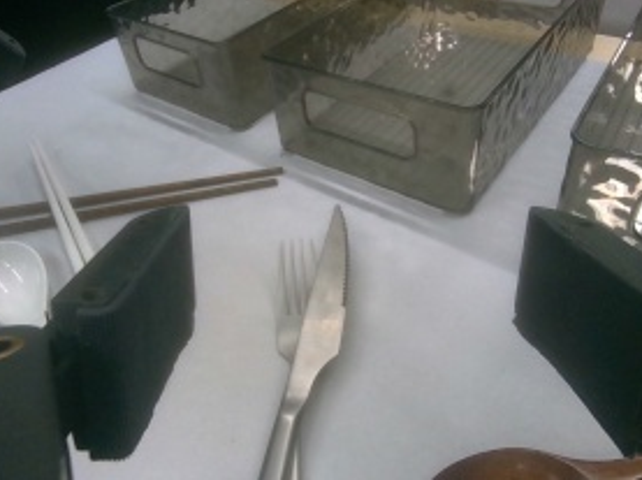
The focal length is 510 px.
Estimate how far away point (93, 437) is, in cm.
6.9
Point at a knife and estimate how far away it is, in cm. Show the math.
Pixel: (318, 346)
Edge pixels: (301, 343), (336, 353)
Size in the image = √((336 - 301)² + (353 - 343)²) = 36 px
True size ≈ 1.7 cm
Depth = focal length · true size / size in the image = 510 · 1.7 / 36 = 24.1 cm
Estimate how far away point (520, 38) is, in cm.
46.5
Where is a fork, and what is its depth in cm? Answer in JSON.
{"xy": [297, 253], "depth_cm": 30.1}
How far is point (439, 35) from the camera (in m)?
0.49
